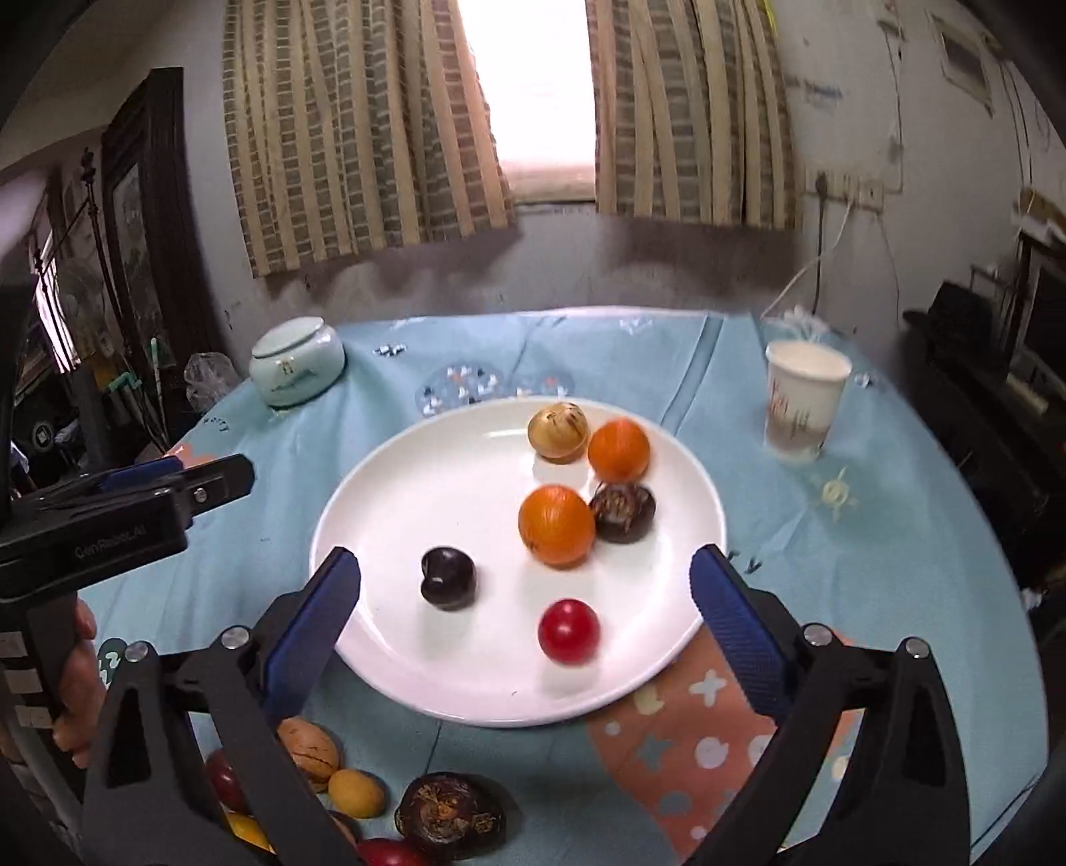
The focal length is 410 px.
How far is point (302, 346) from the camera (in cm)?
44.8
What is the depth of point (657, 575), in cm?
22.1
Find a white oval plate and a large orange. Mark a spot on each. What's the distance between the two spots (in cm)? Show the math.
White oval plate: at (453, 479), depth ≈ 31.4 cm
Large orange: at (557, 524), depth ≈ 21.9 cm
Offset in the image plane ≈ 7.5 cm
Depth offset = 31.4 - 21.9 = 9.5 cm
Straight-line distance = √(offset in the image plane² + depth offset²) = √(7.5² + 9.5²) = 12.1 cm
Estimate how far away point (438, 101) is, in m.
0.669
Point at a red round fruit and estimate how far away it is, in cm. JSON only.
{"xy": [567, 633], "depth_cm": 17.5}
